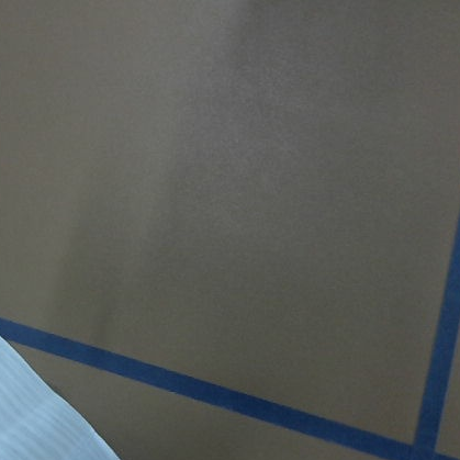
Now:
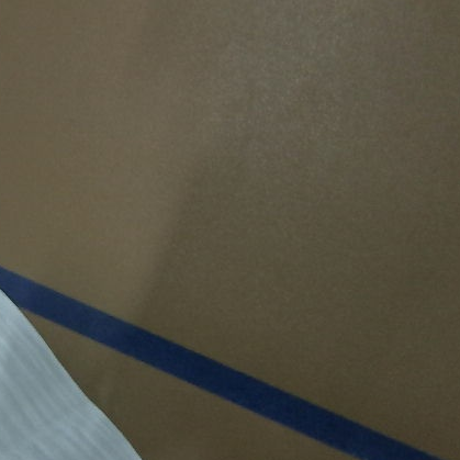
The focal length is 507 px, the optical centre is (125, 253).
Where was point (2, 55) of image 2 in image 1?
out of view
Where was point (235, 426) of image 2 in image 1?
[148, 398]
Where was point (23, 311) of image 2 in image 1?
[8, 342]
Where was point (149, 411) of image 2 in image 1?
[94, 395]
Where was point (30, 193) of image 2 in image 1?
[6, 266]
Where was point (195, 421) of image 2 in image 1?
[123, 398]
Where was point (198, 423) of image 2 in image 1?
[125, 399]
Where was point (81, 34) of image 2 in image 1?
[29, 163]
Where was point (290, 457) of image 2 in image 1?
[183, 413]
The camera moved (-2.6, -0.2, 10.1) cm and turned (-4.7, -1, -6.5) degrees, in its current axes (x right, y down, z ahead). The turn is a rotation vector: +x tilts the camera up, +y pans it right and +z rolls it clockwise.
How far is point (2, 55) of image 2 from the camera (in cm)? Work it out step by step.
In image 1: out of view, so can't triangulate
Depth by eye: about 18.1 cm
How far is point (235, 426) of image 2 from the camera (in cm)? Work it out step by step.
In image 1: (148, 398)
Lens distortion: small
Corrected for the turn = (148, 398) rotated by (4.7, 1, 6.5) degrees = (142, 356)
Parallax in x = 142 - 235 = -93 px
Pixels from centre = 142 - 125 = 17 px
Depth = (focal length * move right - pixels from centre * move ahead) / parallax = (507 * (-2.6) - 17 * 10.1) / (-93) = (-1318.2 - 171.7) / (-93) = -1489.9 / (-93) = 16.0 cm
